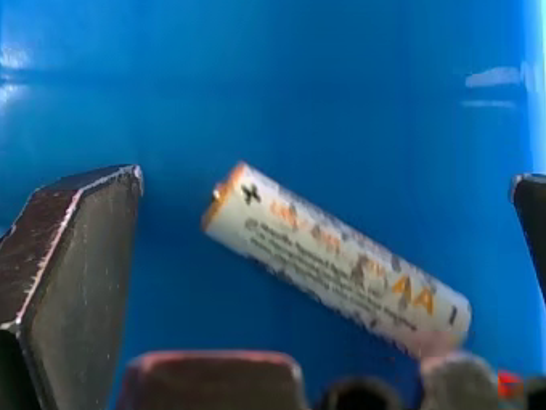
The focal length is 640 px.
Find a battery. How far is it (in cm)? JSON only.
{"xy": [336, 275], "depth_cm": 10.5}
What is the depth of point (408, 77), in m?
0.126
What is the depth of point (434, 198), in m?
0.124
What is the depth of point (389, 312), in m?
0.108
